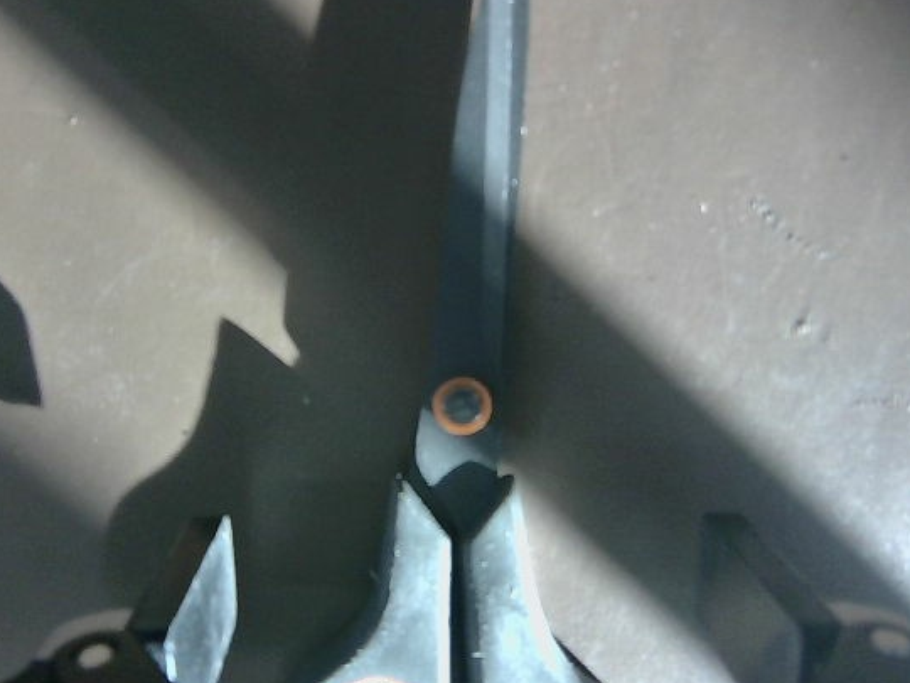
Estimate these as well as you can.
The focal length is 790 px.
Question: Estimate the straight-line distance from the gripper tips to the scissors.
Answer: Approximately 2.5cm

